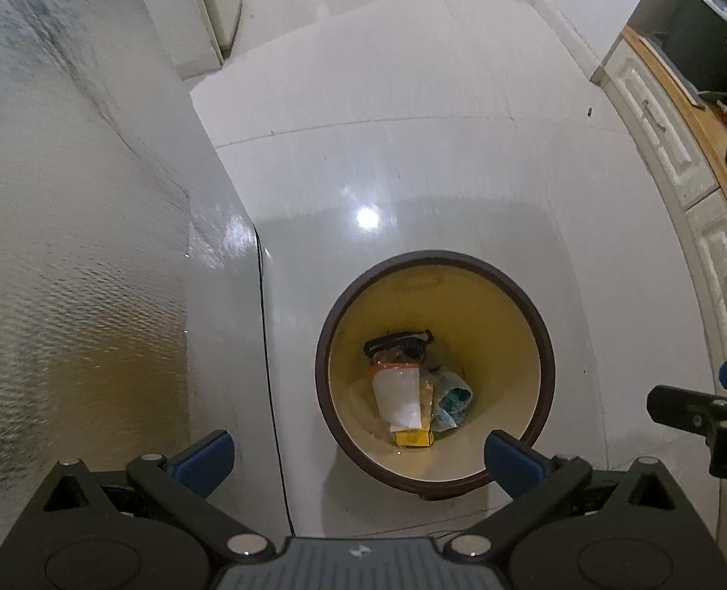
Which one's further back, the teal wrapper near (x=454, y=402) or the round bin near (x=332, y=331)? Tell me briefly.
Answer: The teal wrapper lies farther out.
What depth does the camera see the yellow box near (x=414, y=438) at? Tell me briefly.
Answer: Estimated at 0.545 metres.
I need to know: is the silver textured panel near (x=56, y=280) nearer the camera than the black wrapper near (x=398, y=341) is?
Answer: yes
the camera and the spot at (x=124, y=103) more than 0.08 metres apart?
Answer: yes
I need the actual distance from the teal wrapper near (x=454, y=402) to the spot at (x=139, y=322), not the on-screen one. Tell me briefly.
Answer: That's roughly 0.459 metres.
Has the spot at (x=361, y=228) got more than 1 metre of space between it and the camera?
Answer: no
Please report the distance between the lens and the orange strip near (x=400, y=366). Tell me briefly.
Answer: The depth is 0.558 metres.
